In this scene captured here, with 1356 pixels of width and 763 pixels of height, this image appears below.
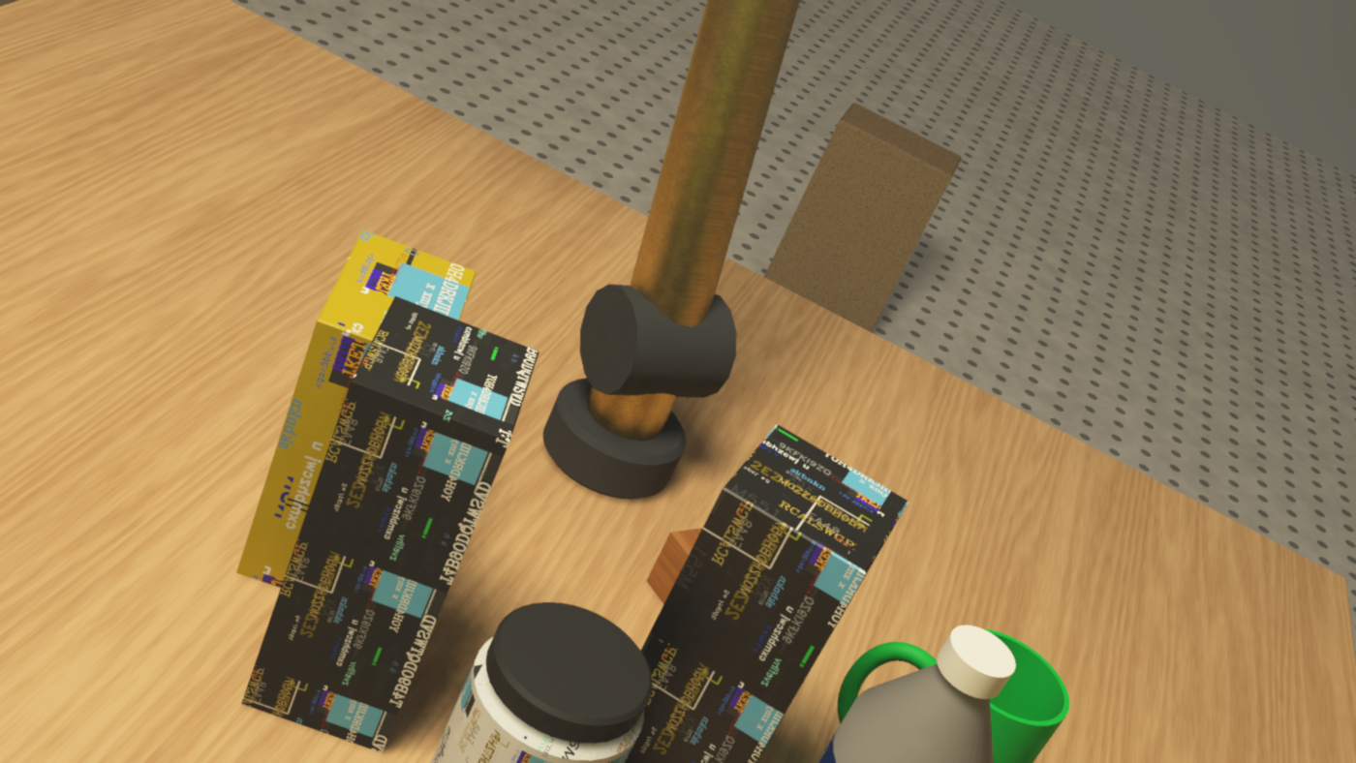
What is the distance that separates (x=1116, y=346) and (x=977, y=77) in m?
1.311

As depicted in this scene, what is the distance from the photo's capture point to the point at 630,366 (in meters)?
0.946

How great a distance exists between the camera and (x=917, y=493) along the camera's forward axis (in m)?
1.145

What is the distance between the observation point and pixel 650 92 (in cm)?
328.6

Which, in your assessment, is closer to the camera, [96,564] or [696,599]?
[696,599]

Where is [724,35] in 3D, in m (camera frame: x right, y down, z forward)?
(0.026, -0.192, 0.903)

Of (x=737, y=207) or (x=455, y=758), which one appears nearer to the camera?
(x=455, y=758)

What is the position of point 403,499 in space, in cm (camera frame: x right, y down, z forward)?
(-11.6, 5.0, 68.9)

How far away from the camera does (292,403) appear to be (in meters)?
0.769

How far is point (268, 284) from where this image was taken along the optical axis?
104.9cm

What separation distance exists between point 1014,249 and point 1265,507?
795mm

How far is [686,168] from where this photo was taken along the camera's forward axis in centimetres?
92.9

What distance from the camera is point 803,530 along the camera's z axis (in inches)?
26.94

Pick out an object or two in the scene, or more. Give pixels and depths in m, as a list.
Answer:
- box (388, 522): 0.695 m

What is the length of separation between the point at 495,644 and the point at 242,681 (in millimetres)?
150

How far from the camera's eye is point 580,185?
52.82 inches

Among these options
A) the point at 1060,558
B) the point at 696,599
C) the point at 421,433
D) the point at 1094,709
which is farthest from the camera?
the point at 1060,558

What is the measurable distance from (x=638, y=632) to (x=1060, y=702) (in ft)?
0.762
